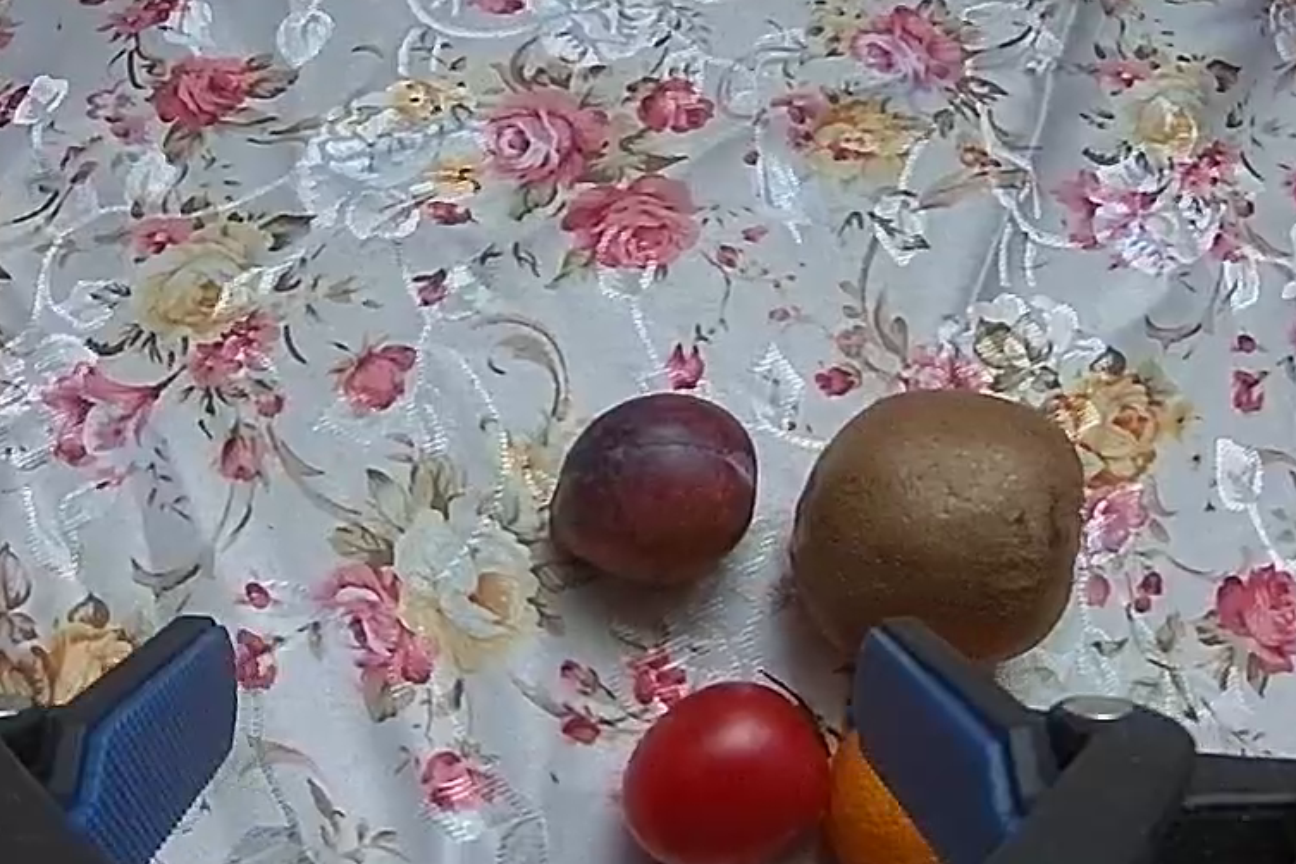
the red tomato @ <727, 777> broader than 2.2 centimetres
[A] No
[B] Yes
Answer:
B
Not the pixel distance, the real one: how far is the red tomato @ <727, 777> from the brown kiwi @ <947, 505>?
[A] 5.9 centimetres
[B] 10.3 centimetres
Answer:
A
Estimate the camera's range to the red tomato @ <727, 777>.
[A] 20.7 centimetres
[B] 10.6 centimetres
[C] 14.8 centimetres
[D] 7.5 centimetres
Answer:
A
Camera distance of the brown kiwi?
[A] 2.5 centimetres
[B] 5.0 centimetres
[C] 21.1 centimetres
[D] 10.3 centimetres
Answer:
C
